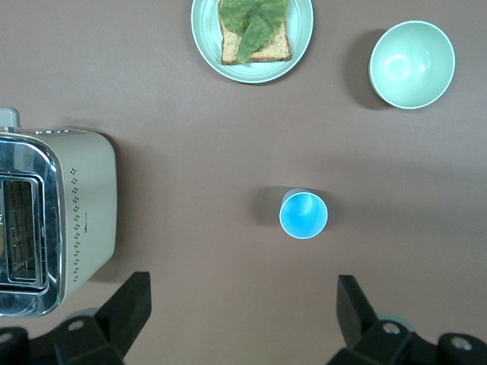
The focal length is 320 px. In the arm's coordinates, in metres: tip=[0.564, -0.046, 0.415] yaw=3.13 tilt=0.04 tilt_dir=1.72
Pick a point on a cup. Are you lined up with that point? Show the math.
Cup: pixel (303, 209)
Where the gripper would land: (257, 177)
Offset right in the picture ≈ 0.083 m
Offset up in the picture ≈ -0.061 m
Picture right, in the arm's axes = (cos(yaw), sin(yaw)) = (cos(3.13), sin(3.13)) = (-1.000, 0.012)
Picture up, in the arm's axes = (-sin(yaw), cos(yaw)) = (-0.012, -1.000)
Move = offset right × picture right + offset up × picture up = 0.083 × (-1.000, 0.012) + (-0.061) × (-0.012, -1.000) = (-0.082, 0.062) m
New position = tip + move = (0.564, -0.046) + (-0.082, 0.062) = (0.482, 0.016) m
Length of the move = √((-0.082)² + 0.062²) = 0.103 m
Lined up (within 0.02 m)? 0.103 ≥ 0.02, so no
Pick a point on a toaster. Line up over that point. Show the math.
Toaster: pixel (57, 172)
Where the gripper would land: (257, 177)
Offset right in the picture ≈ -0.250 m
Offset up in the picture ≈ 0.038 m
Picture right, in the arm's axes = (cos(yaw), sin(yaw)) = (cos(3.13), sin(3.13)) = (-1.000, 0.012)
Picture up, in the arm's axes = (-sin(yaw), cos(yaw)) = (-0.012, -1.000)
Move = offset right × picture right + offset up × picture up = -0.250 × (-1.000, 0.012) + 0.038 × (-0.012, -1.000) = (0.250, -0.041) m
New position = tip + move = (0.564, -0.046) + (0.250, -0.041) = (0.814, -0.087) m
Length of the move = √(0.250² + (-0.041)²) = 0.253 m
Lined up before moving (within 0.02 m)? 0.253 ≥ 0.02, so no
